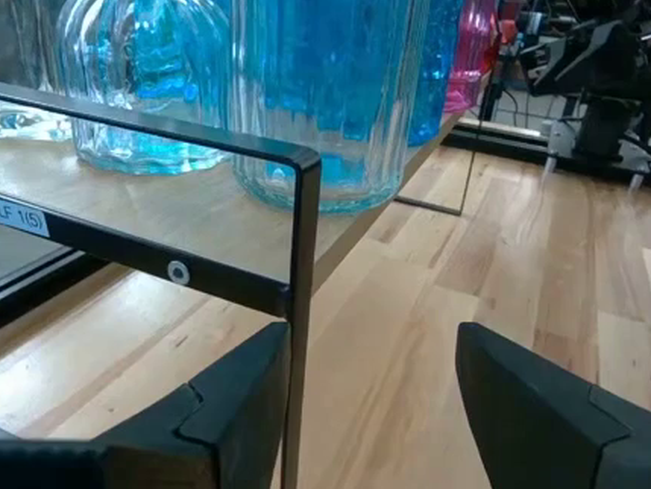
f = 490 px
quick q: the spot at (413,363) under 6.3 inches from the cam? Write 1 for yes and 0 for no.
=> 0
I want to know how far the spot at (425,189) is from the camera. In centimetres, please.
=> Approx. 56.1 centimetres.
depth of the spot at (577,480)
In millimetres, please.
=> Approx. 62 millimetres.
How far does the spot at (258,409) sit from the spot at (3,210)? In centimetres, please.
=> Approx. 13.1 centimetres.
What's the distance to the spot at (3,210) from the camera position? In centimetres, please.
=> Approx. 16.0 centimetres.
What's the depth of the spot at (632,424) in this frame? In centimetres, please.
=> Approx. 6.1 centimetres.
